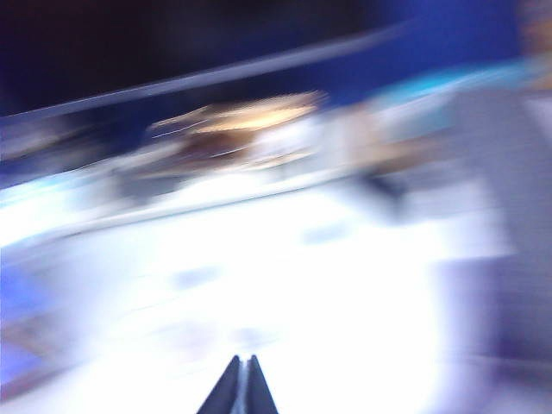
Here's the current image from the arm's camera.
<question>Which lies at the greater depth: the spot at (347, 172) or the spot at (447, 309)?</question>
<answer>The spot at (347, 172).</answer>
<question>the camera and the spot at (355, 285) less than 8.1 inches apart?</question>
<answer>no</answer>
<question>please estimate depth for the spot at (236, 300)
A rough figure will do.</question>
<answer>The camera is 19 inches from the spot at (236, 300).</answer>
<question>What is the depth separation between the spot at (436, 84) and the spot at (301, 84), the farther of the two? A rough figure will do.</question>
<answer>Just about 4 inches.</answer>
